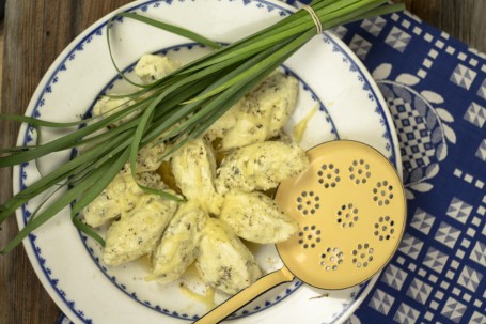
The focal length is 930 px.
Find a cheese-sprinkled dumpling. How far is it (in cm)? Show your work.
Location: (257, 113)
Endpoints: (221, 142), (298, 82)
Size in pixels = √((298 − 221)² + (142 − 82)²) = 98 px
Real size ≈ 6.6 cm
Depth = focal length × real size ÷ size in pixels = 930 × 6.6 ÷ 98 = 62.6 cm
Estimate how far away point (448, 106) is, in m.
0.663
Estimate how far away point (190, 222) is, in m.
0.626
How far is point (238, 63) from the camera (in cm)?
60.6
